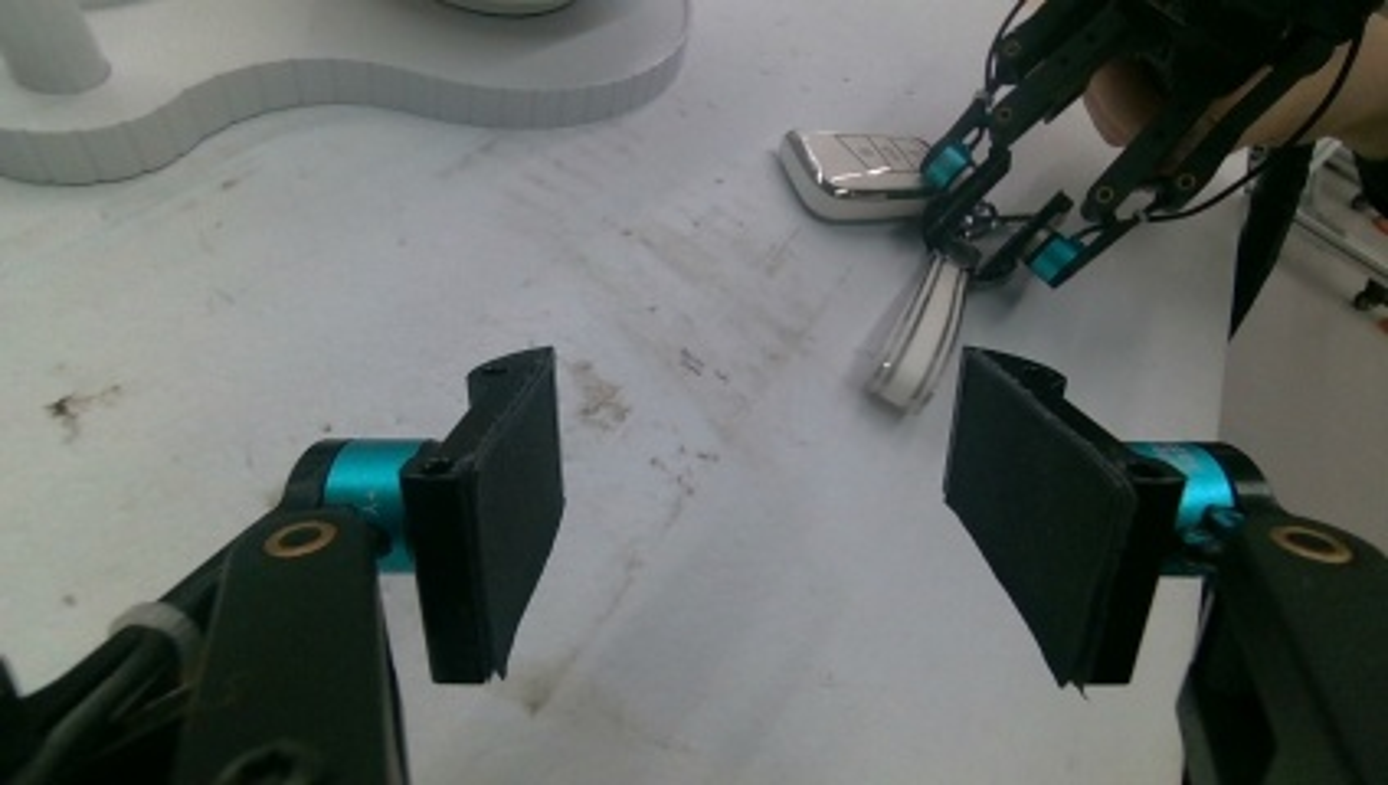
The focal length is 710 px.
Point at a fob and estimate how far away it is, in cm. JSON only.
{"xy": [849, 171], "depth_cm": 26.0}
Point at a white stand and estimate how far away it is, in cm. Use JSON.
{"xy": [217, 60], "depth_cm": 20.3}
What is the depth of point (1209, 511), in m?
0.08
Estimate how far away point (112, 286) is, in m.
0.17
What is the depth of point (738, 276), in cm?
23.2
